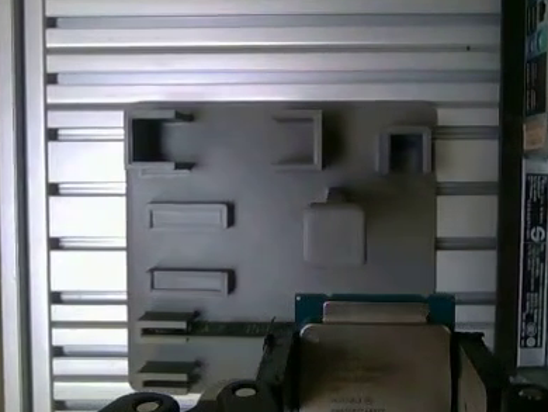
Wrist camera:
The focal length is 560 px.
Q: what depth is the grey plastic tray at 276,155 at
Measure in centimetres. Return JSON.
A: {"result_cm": 39.0}
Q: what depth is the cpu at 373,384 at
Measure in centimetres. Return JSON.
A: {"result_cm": 15.5}
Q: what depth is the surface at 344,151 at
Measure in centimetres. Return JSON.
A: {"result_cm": 38.5}
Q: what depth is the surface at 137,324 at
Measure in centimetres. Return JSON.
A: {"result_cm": 38.8}
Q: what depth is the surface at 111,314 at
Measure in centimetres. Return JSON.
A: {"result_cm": 42.1}
